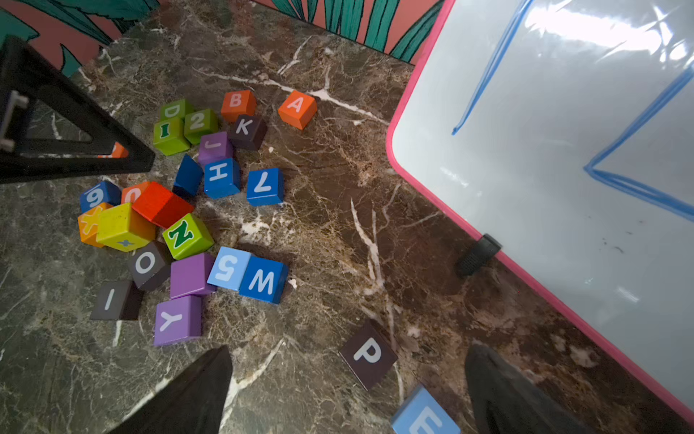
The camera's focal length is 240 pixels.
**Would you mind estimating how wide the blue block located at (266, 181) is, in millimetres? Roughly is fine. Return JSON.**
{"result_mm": 33}

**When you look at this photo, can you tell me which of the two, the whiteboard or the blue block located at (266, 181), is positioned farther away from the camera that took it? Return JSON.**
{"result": "blue block"}

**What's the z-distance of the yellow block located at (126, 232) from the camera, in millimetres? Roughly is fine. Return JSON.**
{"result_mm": 209}

